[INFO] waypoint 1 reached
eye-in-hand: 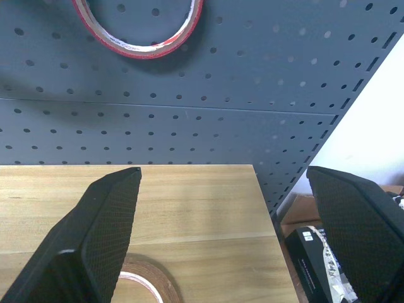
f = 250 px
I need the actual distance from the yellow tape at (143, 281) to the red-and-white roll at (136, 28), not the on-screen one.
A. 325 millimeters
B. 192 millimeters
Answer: B
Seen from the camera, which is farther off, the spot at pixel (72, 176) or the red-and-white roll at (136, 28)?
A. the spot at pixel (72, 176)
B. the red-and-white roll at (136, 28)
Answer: A
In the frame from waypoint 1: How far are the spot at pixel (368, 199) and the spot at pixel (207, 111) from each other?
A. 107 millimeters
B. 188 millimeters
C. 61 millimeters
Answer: B
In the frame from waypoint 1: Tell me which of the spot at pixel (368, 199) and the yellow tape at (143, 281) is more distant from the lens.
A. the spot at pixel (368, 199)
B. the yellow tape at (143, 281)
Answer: B
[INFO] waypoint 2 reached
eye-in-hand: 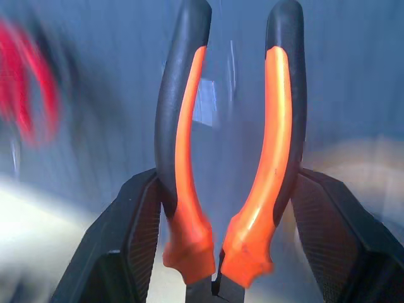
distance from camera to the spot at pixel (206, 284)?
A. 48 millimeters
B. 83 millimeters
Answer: B
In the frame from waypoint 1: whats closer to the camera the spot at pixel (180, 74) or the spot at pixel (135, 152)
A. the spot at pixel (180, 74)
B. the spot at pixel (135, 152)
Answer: A
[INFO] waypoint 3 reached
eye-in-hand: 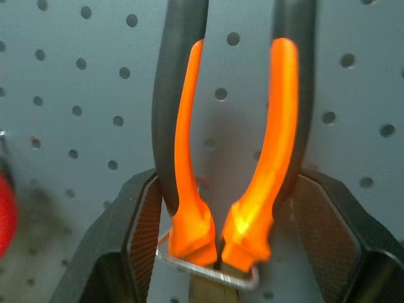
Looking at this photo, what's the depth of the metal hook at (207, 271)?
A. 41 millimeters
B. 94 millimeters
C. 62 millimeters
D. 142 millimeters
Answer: B
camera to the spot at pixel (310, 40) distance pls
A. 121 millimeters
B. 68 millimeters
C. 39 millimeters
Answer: B
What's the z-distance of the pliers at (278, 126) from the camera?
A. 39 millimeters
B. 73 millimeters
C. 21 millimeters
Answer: B
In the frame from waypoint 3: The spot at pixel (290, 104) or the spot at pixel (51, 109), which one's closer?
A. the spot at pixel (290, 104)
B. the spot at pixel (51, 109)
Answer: A
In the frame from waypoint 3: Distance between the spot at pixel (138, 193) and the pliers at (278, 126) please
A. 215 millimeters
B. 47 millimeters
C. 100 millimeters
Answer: B
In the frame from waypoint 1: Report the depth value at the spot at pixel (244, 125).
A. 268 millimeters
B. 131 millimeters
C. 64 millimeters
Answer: A
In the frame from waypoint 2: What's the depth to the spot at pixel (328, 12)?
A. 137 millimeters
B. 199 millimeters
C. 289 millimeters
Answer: A
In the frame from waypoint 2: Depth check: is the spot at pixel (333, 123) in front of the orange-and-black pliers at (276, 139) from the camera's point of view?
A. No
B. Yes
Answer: A
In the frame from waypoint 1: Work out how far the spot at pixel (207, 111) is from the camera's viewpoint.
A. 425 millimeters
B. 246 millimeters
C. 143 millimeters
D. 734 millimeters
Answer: B
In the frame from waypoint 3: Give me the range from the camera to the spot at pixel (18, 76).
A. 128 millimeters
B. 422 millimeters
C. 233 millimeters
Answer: A
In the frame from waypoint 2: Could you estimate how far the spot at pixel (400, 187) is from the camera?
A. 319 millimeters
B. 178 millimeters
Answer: B
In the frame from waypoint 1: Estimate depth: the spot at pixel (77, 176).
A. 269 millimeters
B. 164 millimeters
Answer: A
